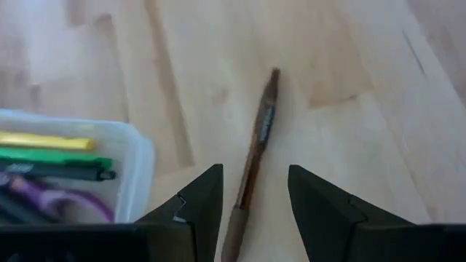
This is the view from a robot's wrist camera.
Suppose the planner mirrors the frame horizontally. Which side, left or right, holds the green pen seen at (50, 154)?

Right.

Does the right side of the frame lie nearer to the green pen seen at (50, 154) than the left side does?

No.

